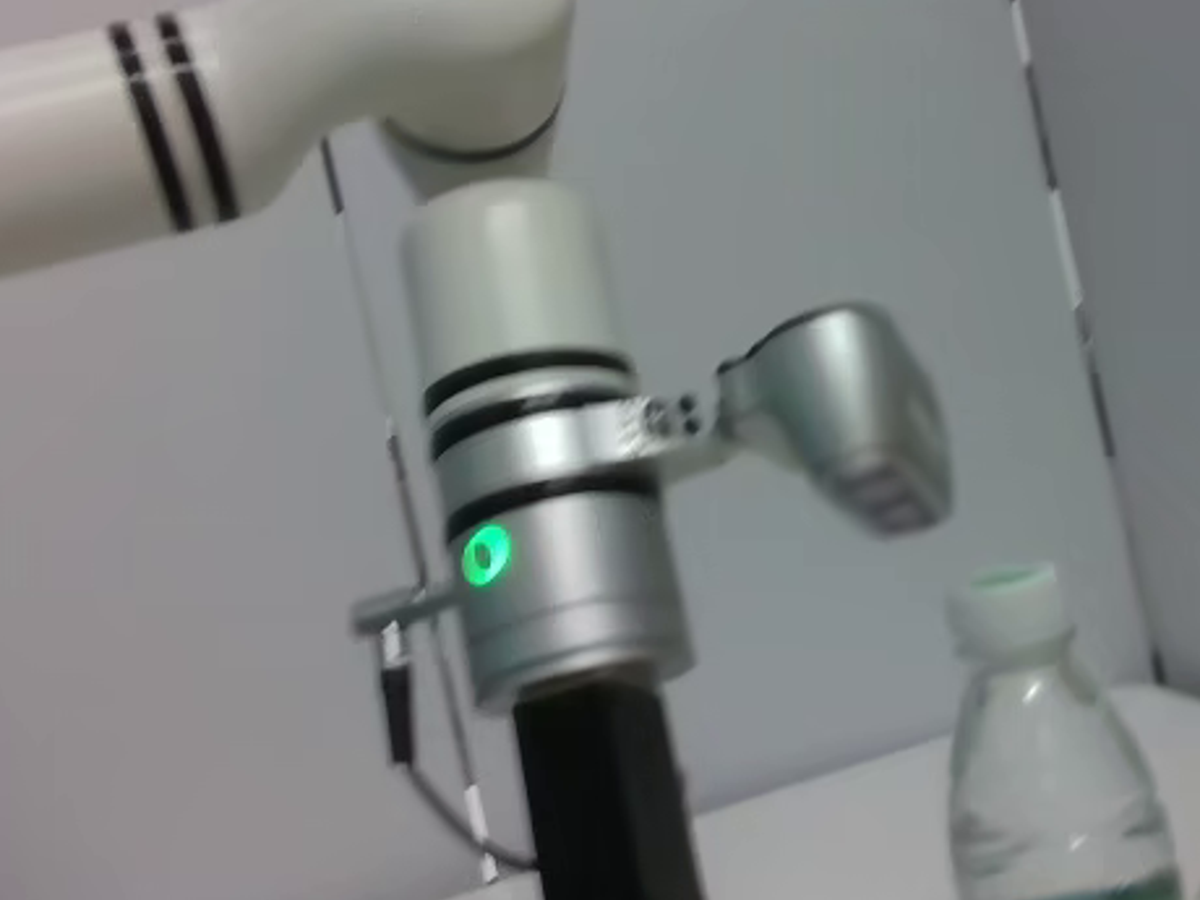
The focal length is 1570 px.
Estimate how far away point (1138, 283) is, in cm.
87.4
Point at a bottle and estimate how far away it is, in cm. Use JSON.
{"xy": [1060, 846], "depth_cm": 40.9}
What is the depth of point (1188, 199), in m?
0.812
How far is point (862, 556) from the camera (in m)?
0.899
